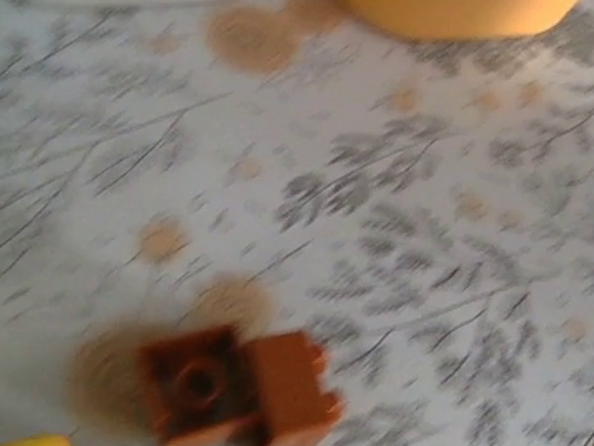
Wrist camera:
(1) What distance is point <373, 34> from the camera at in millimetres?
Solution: Approximately 332 millimetres.
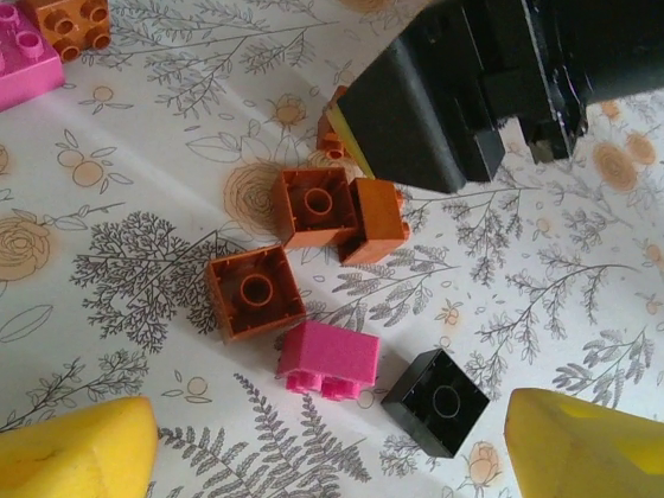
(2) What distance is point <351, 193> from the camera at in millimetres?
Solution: Approximately 211 millimetres.
